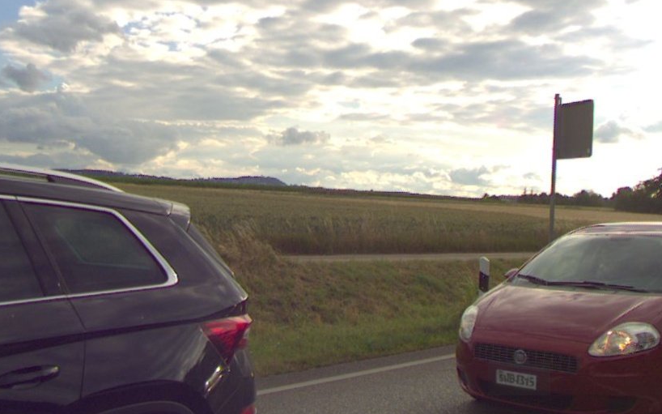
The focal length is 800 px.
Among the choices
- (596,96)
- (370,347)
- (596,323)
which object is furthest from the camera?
(596,96)

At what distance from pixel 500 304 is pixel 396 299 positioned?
854 cm

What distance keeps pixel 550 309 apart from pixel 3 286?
451 cm

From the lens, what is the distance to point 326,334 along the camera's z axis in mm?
9945

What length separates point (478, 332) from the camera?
246 inches

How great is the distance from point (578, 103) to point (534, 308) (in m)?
10.3

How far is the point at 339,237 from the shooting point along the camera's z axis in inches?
859

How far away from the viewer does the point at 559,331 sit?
232 inches

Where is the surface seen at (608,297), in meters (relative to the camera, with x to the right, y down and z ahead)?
(1.95, 0.63, 6.21)

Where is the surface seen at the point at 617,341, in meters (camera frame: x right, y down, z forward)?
(1.93, 0.90, 5.97)

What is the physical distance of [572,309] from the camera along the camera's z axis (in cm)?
609

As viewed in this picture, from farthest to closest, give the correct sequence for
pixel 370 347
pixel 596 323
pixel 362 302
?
pixel 362 302, pixel 370 347, pixel 596 323

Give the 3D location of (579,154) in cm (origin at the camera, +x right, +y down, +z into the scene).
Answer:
(441, -92, 1563)

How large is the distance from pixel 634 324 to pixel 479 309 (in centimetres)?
109

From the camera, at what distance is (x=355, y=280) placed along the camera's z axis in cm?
1517

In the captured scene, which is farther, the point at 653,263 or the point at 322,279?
the point at 322,279

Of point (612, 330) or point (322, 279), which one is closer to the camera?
point (612, 330)

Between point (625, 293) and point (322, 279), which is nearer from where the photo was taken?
point (625, 293)

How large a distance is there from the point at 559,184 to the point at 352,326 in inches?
244

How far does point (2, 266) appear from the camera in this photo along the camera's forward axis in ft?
7.85

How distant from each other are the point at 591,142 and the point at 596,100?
72 cm

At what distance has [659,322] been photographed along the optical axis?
5.79m

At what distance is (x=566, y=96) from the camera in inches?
627
